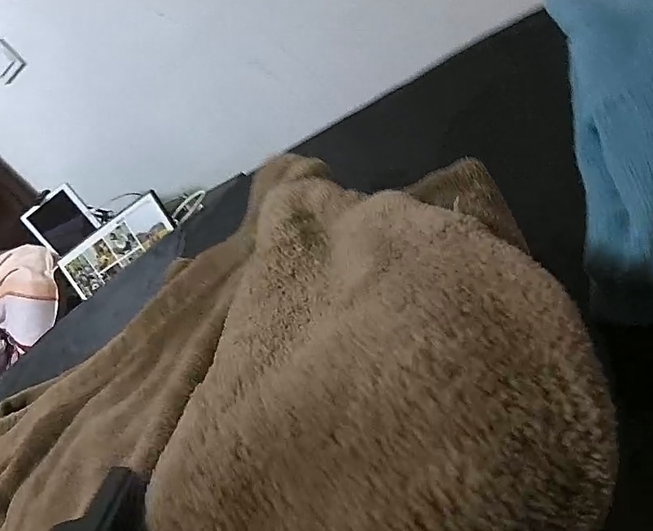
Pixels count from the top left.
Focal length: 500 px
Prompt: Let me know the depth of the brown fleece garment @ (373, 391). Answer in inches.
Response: 3.2in.

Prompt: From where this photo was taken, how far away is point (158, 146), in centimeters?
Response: 100.3cm.

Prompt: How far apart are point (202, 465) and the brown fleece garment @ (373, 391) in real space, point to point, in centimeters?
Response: 3.7cm.

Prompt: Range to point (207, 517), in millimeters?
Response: 83mm.

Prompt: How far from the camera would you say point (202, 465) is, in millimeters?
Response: 88mm.

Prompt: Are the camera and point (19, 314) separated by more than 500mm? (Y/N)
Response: Y.

